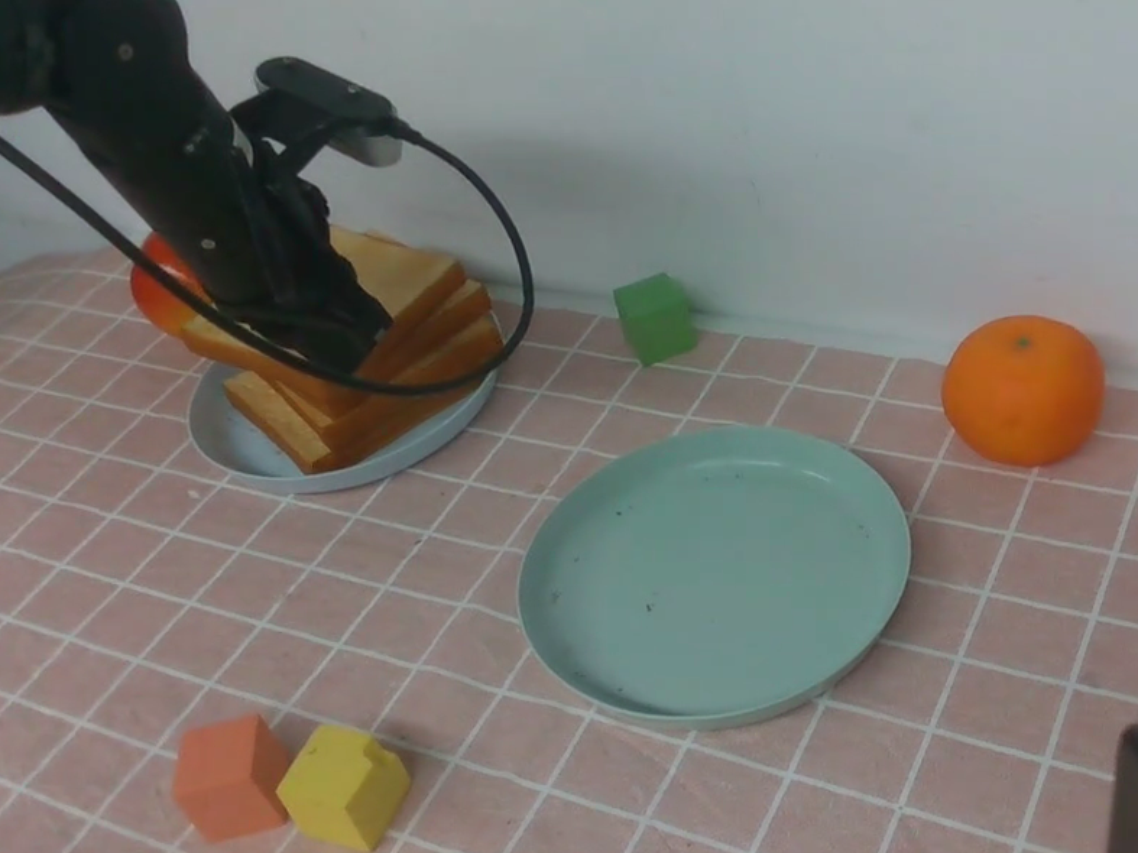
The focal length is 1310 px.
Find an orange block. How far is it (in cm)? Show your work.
Position in the image: (230, 758)
Edges: (218, 723), (246, 834)
Size in pixels = √((246 - 218)² + (834 - 723)²) = 114 px
Actual size ≈ 4.9 cm
Depth = focal length × actual size / size in pixels = 1310 × 4.9 / 114 = 56.3 cm
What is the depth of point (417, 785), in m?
0.574
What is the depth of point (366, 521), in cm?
70.9
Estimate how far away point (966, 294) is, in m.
0.701
